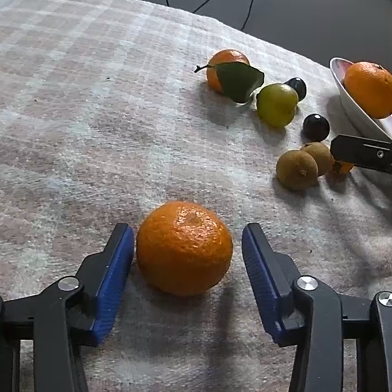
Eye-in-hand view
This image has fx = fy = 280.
**Set the gripper width for the mandarin at pixel 184,247: how wide is it? Say it as you would aloud.**
Four centimetres.

**Tell me how far into the scene the mandarin at pixel 184,247 sits, measured from the camera. Say it as you would aloud.**
Ten centimetres.

